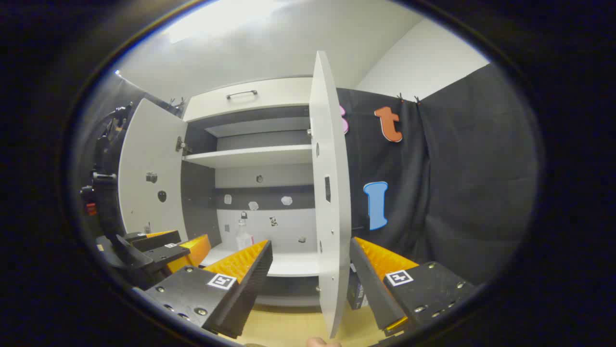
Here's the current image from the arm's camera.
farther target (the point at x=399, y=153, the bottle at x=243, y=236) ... The point at x=399, y=153.
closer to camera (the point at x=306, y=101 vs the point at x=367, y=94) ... The point at x=306, y=101.
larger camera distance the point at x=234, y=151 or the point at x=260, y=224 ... The point at x=260, y=224.
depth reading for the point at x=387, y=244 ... 71cm.
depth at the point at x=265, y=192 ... 75cm.
